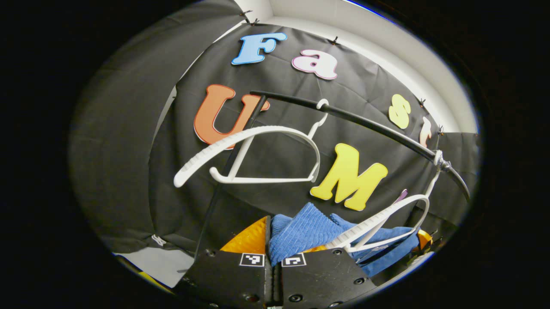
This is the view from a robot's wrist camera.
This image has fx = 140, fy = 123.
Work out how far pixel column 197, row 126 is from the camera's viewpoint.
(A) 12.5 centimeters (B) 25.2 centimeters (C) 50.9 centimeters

(C) 50.9 centimeters

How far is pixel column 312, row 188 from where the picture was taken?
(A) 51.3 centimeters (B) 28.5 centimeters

(A) 51.3 centimeters

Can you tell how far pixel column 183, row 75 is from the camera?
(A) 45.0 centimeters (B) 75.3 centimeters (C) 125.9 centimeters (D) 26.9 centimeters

(A) 45.0 centimeters

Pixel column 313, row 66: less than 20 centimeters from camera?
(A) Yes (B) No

(B) No

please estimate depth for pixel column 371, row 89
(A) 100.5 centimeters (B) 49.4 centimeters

(B) 49.4 centimeters

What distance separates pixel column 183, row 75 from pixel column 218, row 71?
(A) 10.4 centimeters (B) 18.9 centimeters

(B) 18.9 centimeters

